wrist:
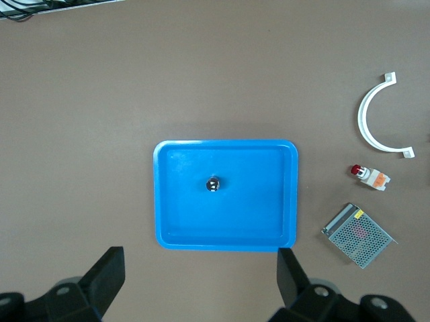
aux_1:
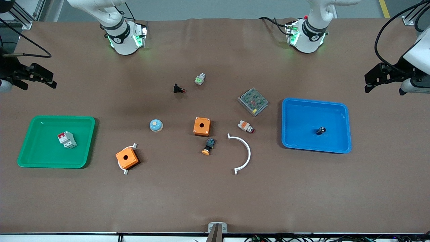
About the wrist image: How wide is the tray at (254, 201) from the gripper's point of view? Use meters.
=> 0.337 m
